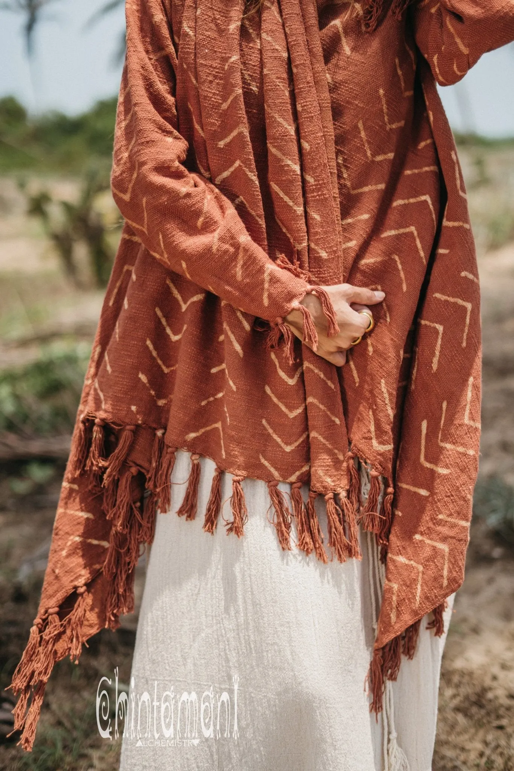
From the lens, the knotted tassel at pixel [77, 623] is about 100.4 cm away.
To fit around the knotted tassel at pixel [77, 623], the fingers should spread 2.0 cm.
